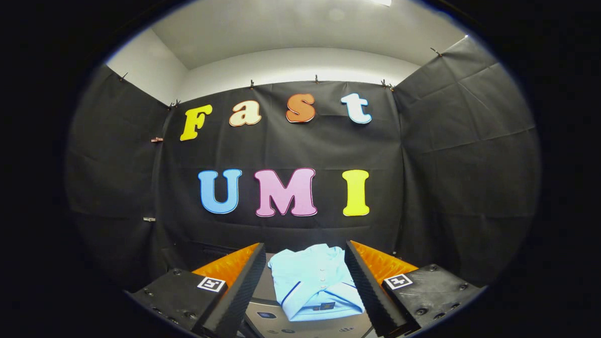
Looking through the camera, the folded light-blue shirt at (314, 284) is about 30.0 centimeters away.
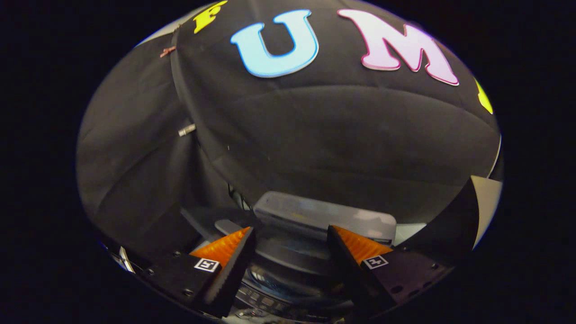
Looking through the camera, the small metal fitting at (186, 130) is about 66.3 centimeters away.
